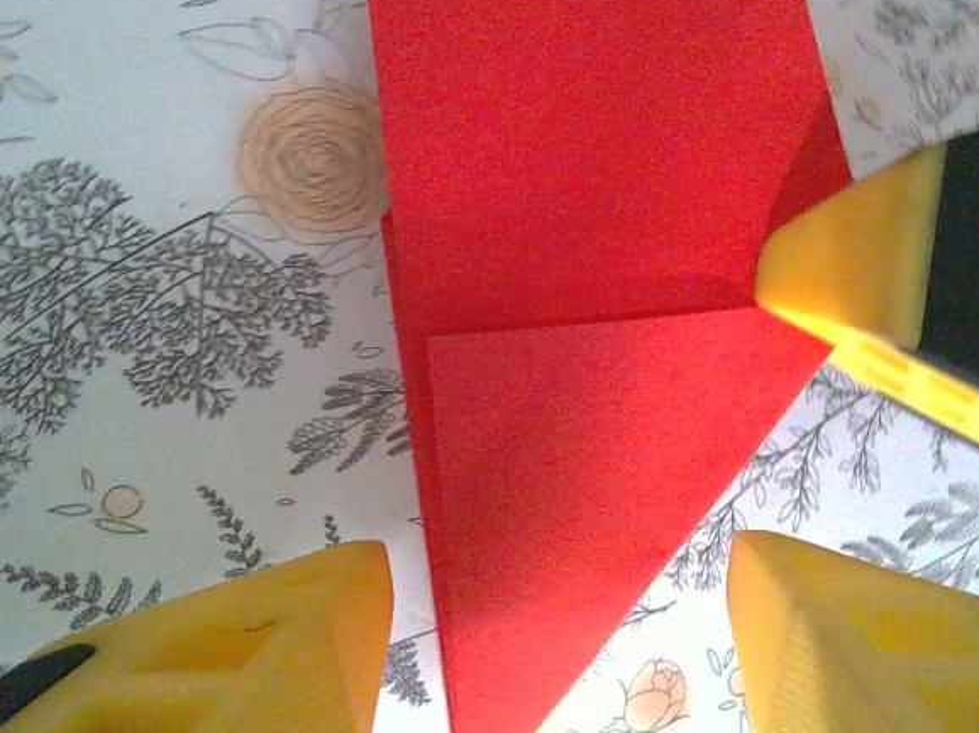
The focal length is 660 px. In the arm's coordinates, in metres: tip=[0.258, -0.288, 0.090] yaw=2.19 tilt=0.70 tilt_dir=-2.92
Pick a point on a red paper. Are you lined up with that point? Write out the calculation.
Red paper: pixel (603, 93)
Spot straight below the gripper: (501, 539)
Offset right in the picture ≈ 0.019 m
Offset up in the picture ≈ 0.090 m
Picture right, in the arm's axes = (cos(yaw), sin(yaw)) = (cos(2.19), sin(2.19)) = (-0.580, 0.814)
Picture up, in the arm's axes = (-sin(yaw), cos(yaw)) = (-0.814, -0.580)
Move = offset right × picture right + offset up × picture up = 0.019 × (-0.580, 0.814) + 0.090 × (-0.814, -0.580) = (-0.084, -0.037) m
New position = tip + move = (0.258, -0.288) + (-0.084, -0.037) = (0.174, -0.325) m
Length of the move = √((-0.084)² + (-0.037)²) = 0.092 m
Lined up (within 0.02 m)? 0.092 ≥ 0.02, so no
